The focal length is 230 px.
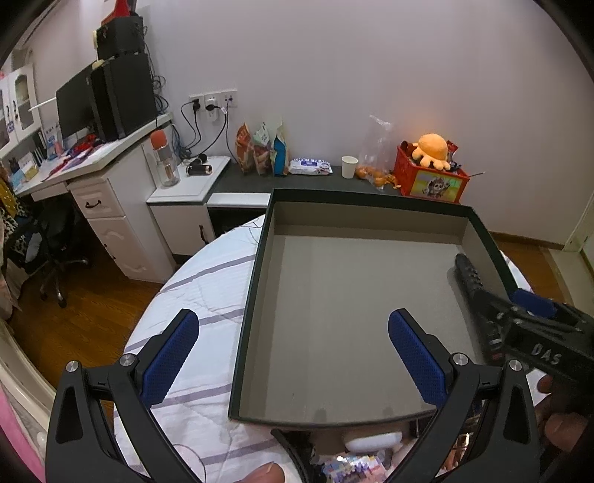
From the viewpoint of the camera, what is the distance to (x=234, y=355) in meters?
0.184

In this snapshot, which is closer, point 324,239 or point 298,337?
point 298,337

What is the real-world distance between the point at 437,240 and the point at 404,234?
0.184 ft

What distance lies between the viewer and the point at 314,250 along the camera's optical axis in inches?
10.50

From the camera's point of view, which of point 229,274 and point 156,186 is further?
point 156,186

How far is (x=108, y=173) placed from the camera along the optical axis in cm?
60.4

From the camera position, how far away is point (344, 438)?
0.115 metres

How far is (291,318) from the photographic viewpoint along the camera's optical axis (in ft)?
0.685

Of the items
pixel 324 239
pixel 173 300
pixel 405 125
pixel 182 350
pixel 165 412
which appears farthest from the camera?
pixel 405 125

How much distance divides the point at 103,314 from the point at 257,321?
52.10 inches

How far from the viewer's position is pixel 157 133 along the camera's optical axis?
2.408 feet

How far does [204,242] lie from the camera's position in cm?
102.3

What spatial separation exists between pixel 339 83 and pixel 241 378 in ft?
3.449

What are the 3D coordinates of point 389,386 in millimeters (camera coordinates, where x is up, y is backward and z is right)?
(-123, -158, 85)

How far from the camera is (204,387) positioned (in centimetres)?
15.9

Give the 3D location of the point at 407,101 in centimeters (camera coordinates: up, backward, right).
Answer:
(64.7, -79.1, 52.3)

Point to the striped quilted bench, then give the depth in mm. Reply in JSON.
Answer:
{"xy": [208, 278], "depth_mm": 242}

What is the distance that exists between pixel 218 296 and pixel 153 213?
0.897 metres
